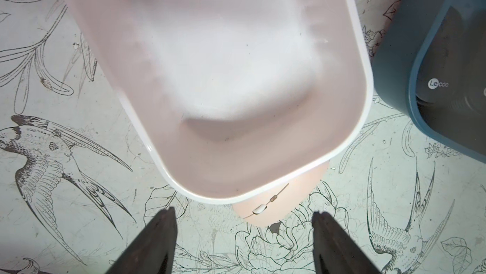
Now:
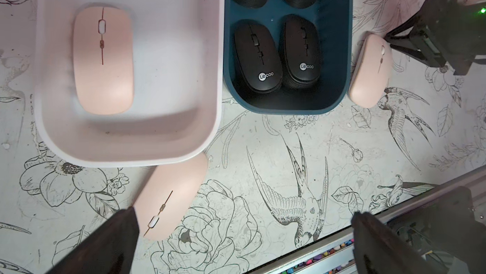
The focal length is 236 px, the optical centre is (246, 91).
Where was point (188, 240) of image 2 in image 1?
[276, 232]
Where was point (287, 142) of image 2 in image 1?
[420, 169]
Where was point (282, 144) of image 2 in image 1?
[412, 169]
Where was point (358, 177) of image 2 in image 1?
[480, 234]
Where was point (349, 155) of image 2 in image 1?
[482, 207]
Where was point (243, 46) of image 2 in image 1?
hidden
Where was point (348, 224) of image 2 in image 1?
out of view
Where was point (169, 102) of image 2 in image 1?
[308, 78]
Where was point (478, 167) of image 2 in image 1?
out of view
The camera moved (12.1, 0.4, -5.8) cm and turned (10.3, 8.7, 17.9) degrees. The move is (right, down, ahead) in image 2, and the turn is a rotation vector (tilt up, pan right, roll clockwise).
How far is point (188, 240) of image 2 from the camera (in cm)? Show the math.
Same point in image 1: (276, 232)
Lens distortion: small, but non-square pixels can throw off triangulation
Depth by eye ≈ 29.9 cm
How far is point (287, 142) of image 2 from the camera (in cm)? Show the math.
Same point in image 1: (420, 169)
Lens distortion: small
Corrected for the turn = (420, 169) rotated by (-10.3, -8.7, -17.9) degrees = (398, 157)
Shift in x = 398 - 287 = 111 px
Pixels from centre = 398 - 246 = 152 px
Depth = (focal length × move right - pixels from centre × move ahead) / shift = (236 × 12.1 - 152 × (-5.8)) / 111 = (2855.6 - (-881.6)) / 111 = 3737.2 / 111 = 33.7 cm
